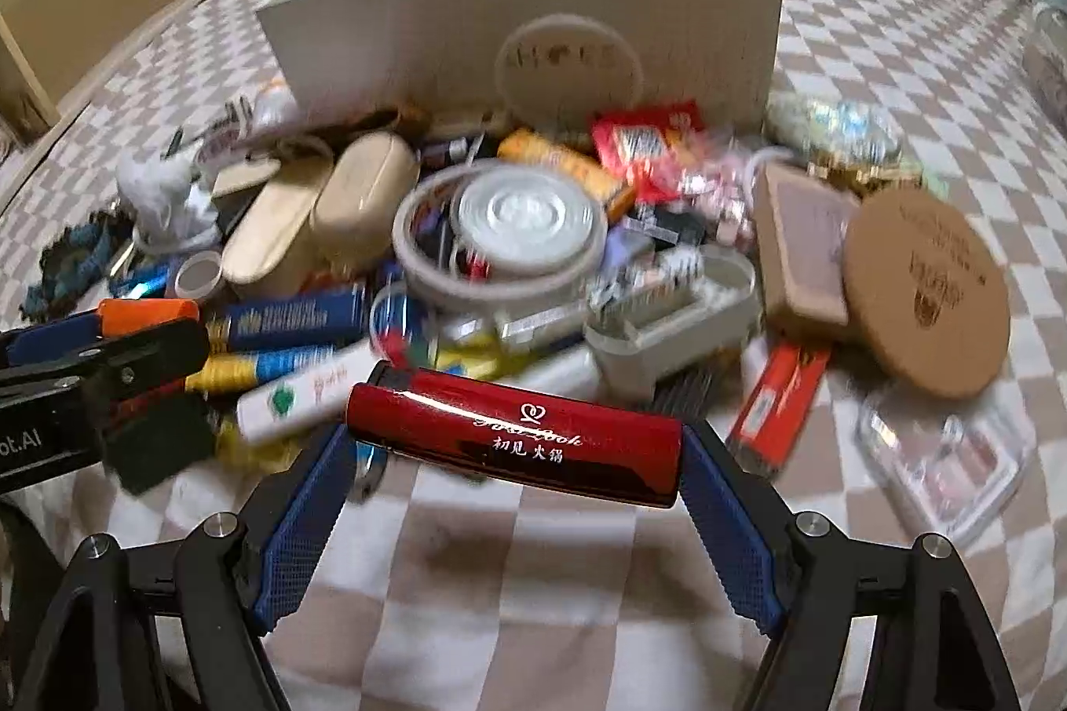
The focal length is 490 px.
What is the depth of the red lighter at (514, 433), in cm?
11.3
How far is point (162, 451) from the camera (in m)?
0.169
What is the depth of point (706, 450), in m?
0.093
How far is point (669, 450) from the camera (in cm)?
10.1
